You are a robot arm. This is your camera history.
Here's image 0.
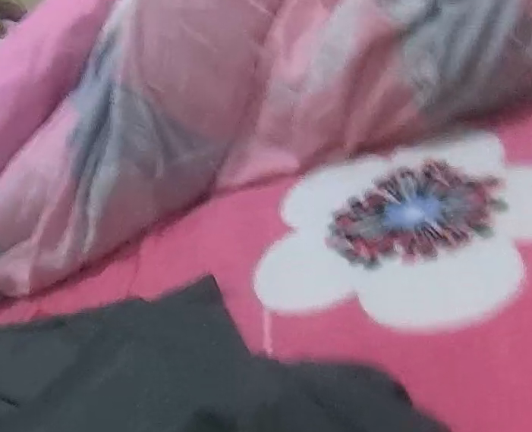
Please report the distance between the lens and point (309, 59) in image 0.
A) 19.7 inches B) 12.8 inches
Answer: A
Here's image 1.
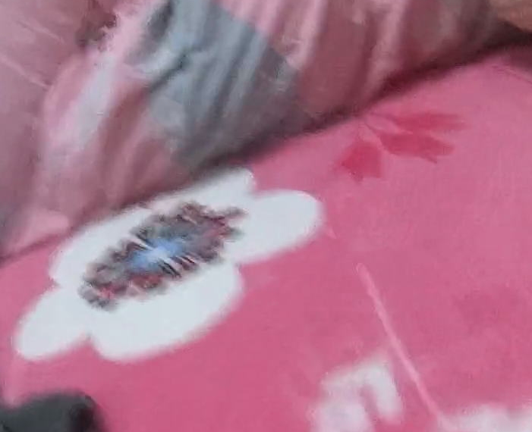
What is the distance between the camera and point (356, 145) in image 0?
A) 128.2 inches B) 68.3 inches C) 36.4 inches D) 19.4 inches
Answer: D
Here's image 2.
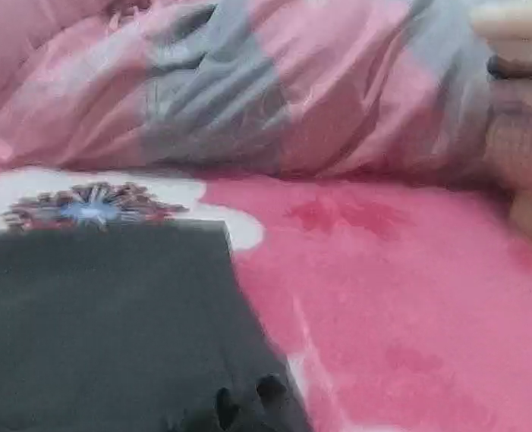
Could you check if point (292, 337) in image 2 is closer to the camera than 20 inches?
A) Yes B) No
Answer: A
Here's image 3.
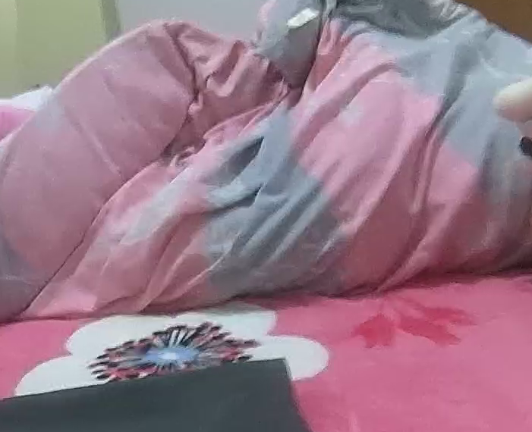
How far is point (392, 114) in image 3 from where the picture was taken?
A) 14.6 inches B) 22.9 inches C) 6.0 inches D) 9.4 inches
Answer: B
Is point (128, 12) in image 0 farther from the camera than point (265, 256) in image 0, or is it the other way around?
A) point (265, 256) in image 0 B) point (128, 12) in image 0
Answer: B
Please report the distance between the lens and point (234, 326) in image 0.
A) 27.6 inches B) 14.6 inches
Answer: B
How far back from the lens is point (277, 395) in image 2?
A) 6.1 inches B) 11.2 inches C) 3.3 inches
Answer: A
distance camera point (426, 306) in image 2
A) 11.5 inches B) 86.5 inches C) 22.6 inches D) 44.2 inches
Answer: A
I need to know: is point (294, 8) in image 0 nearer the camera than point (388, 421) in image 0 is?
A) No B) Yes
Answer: A
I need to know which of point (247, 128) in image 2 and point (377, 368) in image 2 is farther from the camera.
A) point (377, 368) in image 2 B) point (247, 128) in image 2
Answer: B
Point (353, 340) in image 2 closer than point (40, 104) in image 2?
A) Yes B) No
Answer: A
